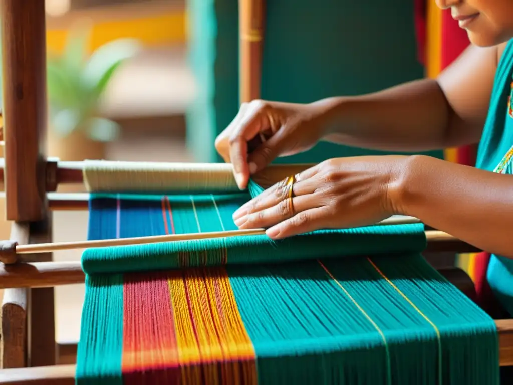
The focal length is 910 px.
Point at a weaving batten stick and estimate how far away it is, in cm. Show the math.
Position in the image: (151, 240)
Edges: (0, 249), (443, 234)
Size in the image = √((443 − 0)² + (249 − 234)²) = 443 px
True size ≈ 46.0 cm
Distance from the camera = focal length × true size ÷ size in the image = 910 × 46.0 ÷ 443 = 94.5 cm
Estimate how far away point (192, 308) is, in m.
0.875
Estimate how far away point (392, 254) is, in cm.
98.0
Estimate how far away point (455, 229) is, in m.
0.895
